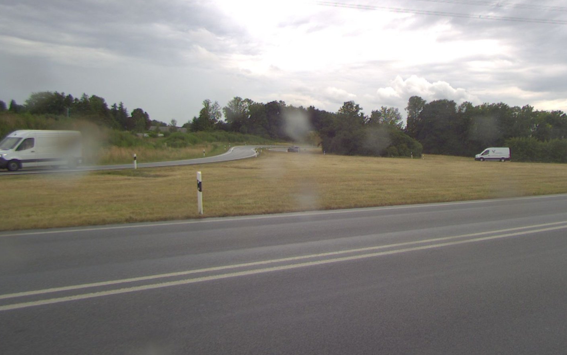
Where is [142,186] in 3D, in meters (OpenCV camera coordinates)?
(-5.53, 0.31, 16.17)

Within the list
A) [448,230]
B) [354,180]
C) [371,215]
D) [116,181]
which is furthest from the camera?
[354,180]

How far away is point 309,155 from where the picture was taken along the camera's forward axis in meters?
57.3

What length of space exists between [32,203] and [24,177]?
34.7 feet

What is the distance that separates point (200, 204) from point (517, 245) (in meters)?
8.24

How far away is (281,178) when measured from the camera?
2016 centimetres

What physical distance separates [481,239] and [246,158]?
39.9 meters

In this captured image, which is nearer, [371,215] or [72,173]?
[371,215]

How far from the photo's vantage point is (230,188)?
15.8 meters

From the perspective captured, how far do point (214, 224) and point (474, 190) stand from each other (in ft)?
42.5

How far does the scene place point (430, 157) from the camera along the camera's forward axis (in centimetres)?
5605

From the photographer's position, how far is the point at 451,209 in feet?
34.1

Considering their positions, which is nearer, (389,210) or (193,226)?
(193,226)

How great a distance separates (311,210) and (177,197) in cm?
502

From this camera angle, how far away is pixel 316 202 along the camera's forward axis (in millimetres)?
12615

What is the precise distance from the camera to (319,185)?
17.2 m

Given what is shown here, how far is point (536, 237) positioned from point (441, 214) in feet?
9.05

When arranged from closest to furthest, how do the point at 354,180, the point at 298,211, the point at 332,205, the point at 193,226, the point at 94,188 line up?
the point at 193,226
the point at 298,211
the point at 332,205
the point at 94,188
the point at 354,180

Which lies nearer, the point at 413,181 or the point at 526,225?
the point at 526,225

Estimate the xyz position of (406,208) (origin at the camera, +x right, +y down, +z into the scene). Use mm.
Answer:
(3509, 839, 10966)

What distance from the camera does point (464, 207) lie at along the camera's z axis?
11081 millimetres

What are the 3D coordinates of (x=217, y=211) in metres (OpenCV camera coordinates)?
(-1.58, 0.80, 9.87)

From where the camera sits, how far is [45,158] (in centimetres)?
2764
